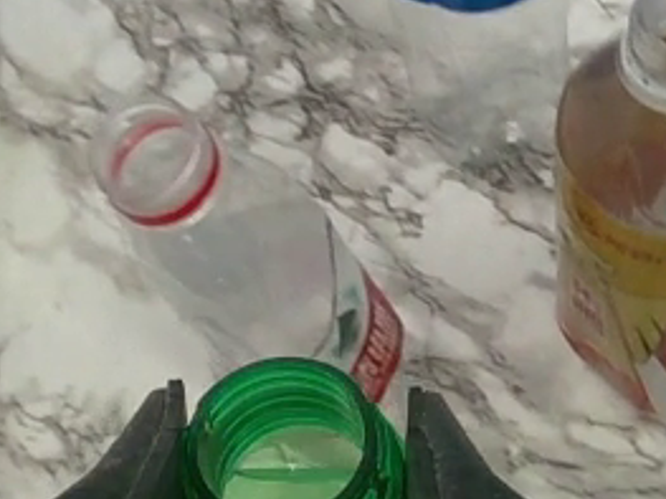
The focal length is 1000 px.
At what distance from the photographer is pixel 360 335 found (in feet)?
1.061

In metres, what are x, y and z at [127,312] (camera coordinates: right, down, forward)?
(-0.088, 0.027, 0.429)

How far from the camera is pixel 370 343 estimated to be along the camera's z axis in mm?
335

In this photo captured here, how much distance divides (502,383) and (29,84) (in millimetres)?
282

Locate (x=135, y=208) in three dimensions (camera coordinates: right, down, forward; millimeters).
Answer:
(-50, -10, 252)

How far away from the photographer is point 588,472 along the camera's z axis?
0.351 meters

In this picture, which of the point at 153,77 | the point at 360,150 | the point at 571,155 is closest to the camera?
the point at 571,155

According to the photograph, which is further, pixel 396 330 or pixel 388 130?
pixel 388 130

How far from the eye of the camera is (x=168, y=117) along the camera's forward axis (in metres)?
0.256

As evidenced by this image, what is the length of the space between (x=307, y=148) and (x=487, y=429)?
15.0 cm

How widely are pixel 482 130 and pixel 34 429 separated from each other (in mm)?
224

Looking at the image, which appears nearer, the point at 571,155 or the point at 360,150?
the point at 571,155

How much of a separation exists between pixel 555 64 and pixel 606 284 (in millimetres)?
126

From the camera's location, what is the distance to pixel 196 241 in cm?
26.1

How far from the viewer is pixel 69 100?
0.488 m

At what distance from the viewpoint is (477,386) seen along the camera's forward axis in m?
0.376

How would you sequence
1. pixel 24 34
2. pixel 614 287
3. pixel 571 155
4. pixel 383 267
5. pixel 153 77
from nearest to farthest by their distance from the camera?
1. pixel 571 155
2. pixel 614 287
3. pixel 383 267
4. pixel 153 77
5. pixel 24 34

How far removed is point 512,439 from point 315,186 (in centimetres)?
14.0

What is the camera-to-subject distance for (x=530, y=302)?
1.262ft

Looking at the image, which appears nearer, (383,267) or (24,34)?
(383,267)

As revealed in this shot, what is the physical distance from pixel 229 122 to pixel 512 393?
18.2cm

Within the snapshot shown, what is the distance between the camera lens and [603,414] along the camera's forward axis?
1.177ft

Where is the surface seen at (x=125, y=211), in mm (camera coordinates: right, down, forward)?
(-52, -9, 253)
